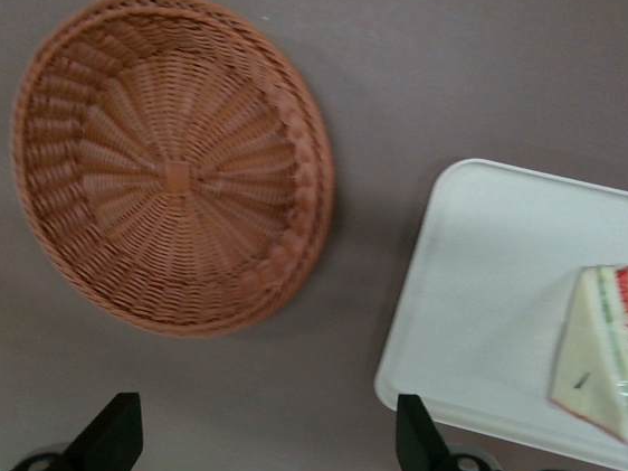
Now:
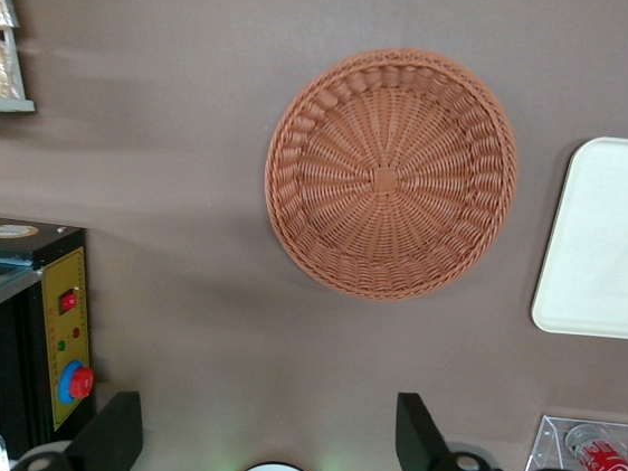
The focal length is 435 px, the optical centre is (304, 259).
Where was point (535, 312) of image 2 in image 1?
[382, 383]
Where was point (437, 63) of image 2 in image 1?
[220, 17]
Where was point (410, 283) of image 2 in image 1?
[202, 318]
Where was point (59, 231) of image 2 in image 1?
out of view
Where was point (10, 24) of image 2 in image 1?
out of view
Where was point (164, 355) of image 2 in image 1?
out of view
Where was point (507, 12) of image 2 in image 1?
out of view
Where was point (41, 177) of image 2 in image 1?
out of view
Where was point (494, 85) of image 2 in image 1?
[334, 66]
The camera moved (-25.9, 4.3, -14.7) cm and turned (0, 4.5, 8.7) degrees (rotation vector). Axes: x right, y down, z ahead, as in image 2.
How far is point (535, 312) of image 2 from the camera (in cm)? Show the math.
In image 1: (382, 383)
Lens distortion: small
Without the rotation = (382, 383) rotated by (0, -4.5, -8.7) degrees = (365, 371)
Parallax in x = 365 - 535 = -170 px
Pixels from centre = 365 - 304 = 61 px
Depth = (focal length * move right - pixels from centre * move ahead) / parallax = (435 * (-25.9) - 61 * (-14.7)) / (-170) = (-11266.5 - (-896.7)) / (-170) = -10369.8 / (-170) = 61.0 cm
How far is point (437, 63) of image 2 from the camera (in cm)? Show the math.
In image 1: (220, 17)
Lens distortion: small
Without the rotation = (220, 17) rotated by (0, -4.5, -8.7) degrees = (147, 30)
Parallax in x = 147 - 437 = -290 px
Pixels from centre = 147 - 304 = -157 px
Depth = (focal length * move right - pixels from centre * move ahead) / parallax = (435 * (-25.9) - (-157) * (-14.7)) / (-290) = (-11266.5 - 2307.9) / (-290) = -13574.4 / (-290) = 46.8 cm
